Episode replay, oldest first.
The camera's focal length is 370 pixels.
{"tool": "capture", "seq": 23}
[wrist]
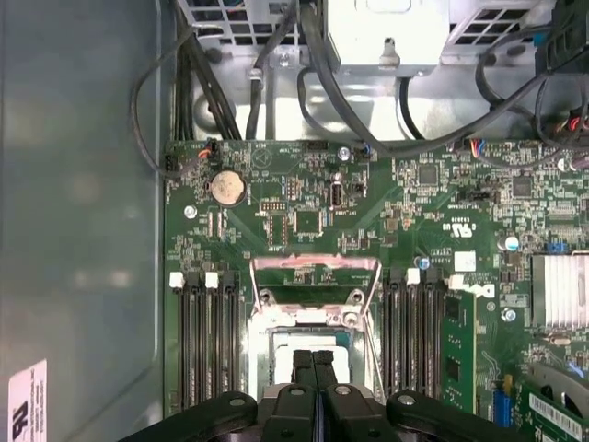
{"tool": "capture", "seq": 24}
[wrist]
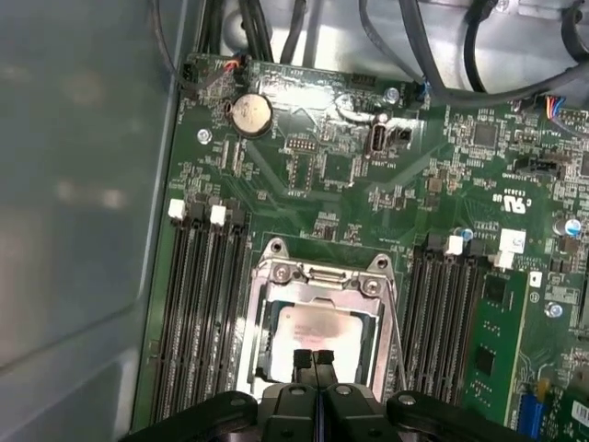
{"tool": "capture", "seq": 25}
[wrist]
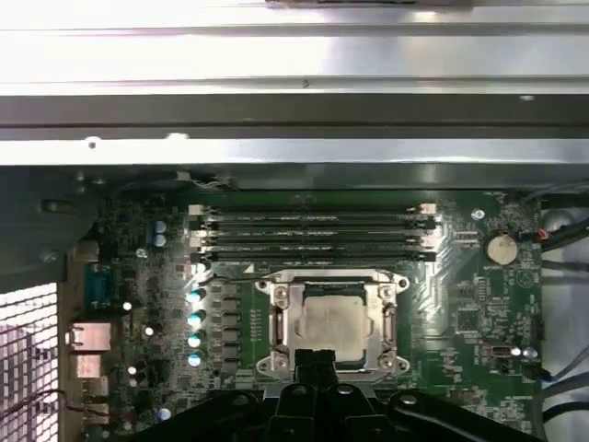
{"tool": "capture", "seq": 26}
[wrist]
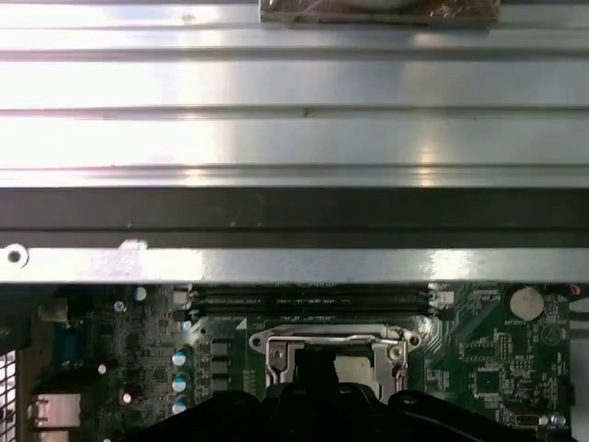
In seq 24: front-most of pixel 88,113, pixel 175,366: Pixel 88,113.
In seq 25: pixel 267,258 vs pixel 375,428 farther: Pixel 267,258.
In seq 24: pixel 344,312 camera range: 18.4cm.
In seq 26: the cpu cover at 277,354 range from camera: 21.3cm.
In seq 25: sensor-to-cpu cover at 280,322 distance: 24.2cm.
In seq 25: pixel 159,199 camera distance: 24.7cm.
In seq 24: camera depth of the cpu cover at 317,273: 18.6cm.
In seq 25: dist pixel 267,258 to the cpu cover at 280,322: 4.4cm.
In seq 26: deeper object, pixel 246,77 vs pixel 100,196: Pixel 246,77.
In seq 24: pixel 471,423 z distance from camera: 9.5cm.
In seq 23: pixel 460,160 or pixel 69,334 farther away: Pixel 460,160.
